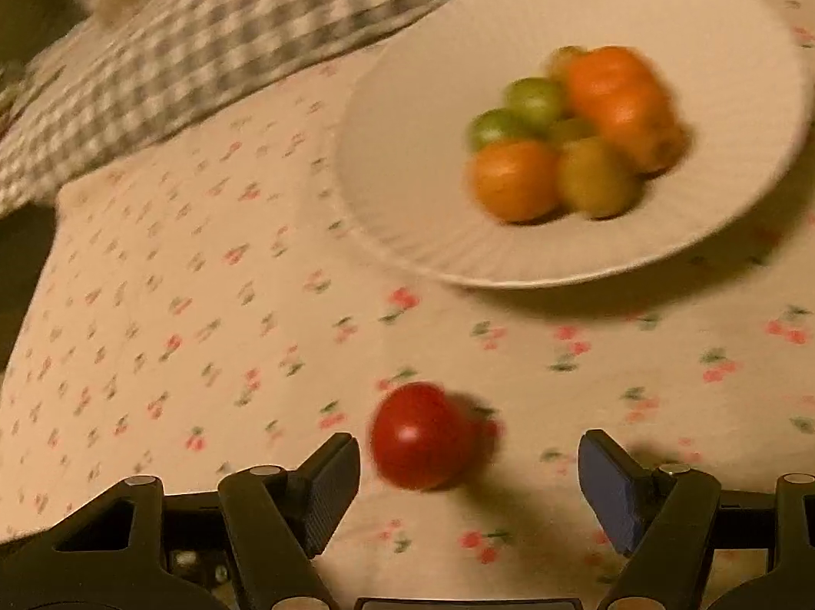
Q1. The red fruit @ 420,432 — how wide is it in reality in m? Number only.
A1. 0.035

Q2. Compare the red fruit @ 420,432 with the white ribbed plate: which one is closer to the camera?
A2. red fruit

